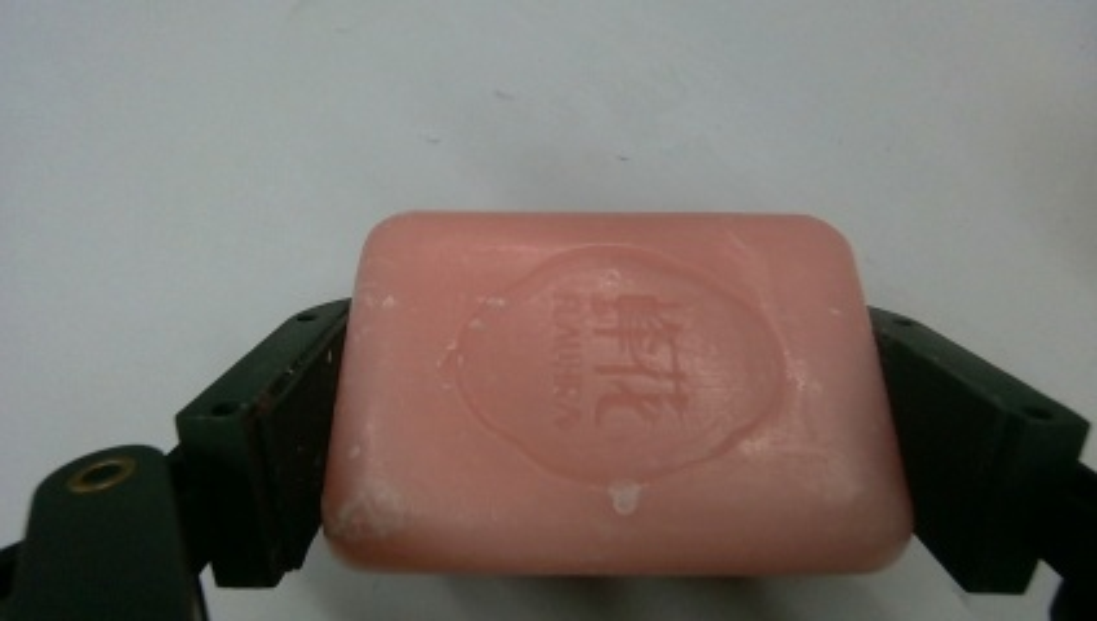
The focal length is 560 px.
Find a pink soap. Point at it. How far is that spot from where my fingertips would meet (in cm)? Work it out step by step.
Where the fingertips would meet: at (592, 342), depth ≈ 11.2 cm
Pink soap: at (611, 412), depth ≈ 7.1 cm
Ahead = object depth − fingertip depth = 7.1 − 11.2 = -4.1 cm
Right of the fingertips ≈ -0.1 cm
Down from the fingertips ≈ 0.6 cm
Total distance = √(ahead² + right² + down²) = √((-4.1)² + (-0.1)² + 0.6²) = 4.1 cm
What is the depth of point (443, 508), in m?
0.067
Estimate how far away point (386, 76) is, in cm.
15.2
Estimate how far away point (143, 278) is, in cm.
12.9
